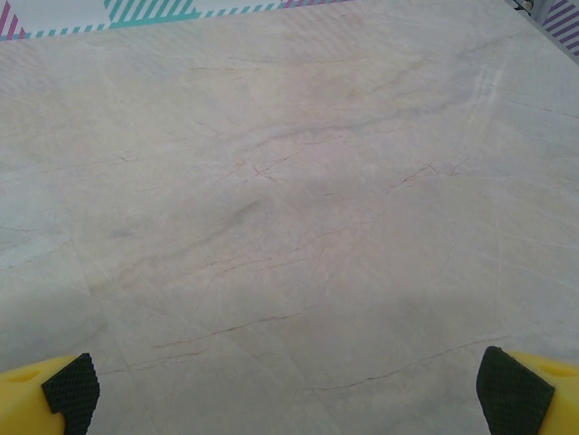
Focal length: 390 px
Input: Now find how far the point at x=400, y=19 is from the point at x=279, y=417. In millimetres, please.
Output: approx 339 mm
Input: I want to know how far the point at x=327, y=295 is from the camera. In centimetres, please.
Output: 17.7 cm or so.
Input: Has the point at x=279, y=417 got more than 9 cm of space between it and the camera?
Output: yep
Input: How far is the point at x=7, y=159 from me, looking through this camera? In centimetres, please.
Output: Close to 25.1 cm.
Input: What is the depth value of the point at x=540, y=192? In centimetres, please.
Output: Maybe 21.2 cm.
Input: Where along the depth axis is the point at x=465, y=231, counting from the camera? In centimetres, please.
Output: The camera is 19.7 cm from the point at x=465, y=231.
